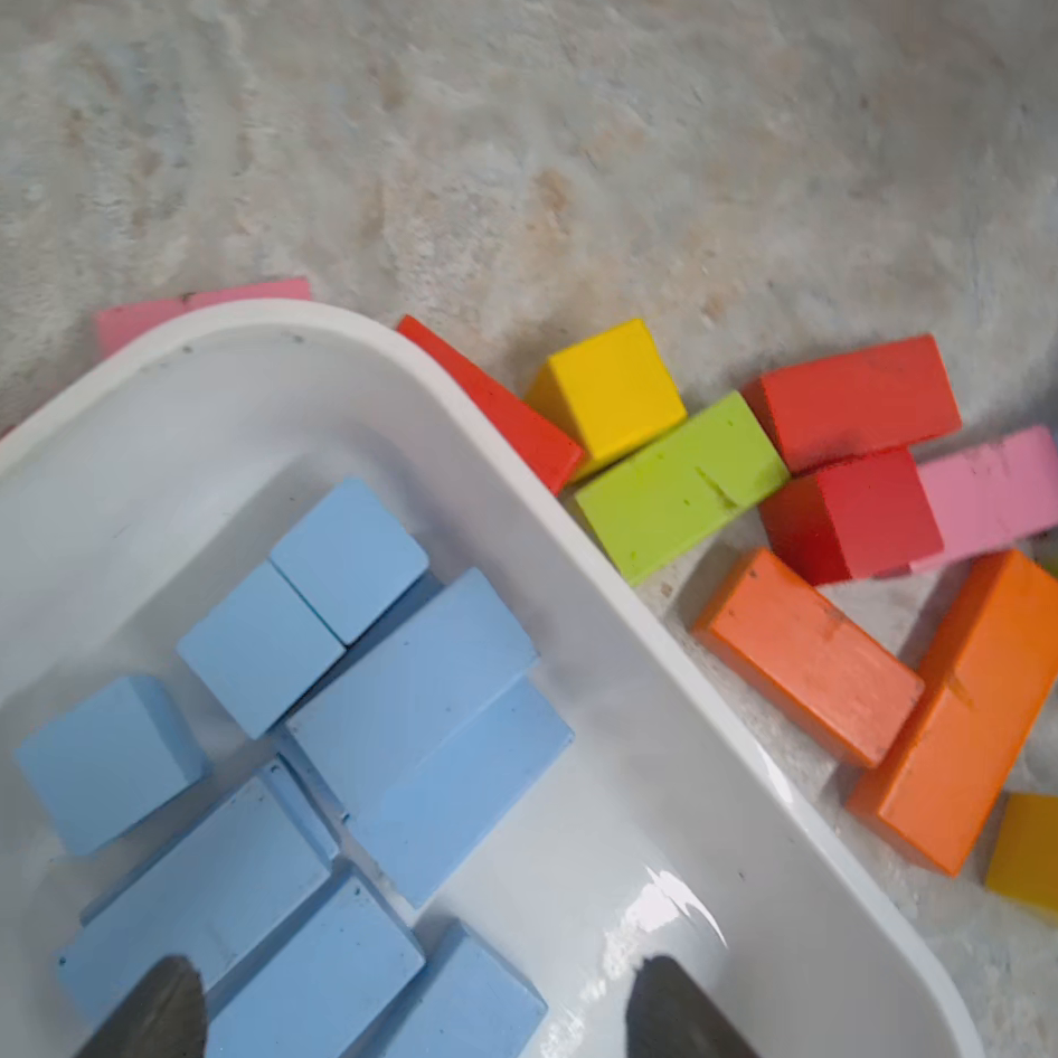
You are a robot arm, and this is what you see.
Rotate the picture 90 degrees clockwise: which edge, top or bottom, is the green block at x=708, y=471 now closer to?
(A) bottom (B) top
(A) bottom
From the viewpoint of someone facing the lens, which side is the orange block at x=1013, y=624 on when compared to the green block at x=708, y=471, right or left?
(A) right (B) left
(B) left
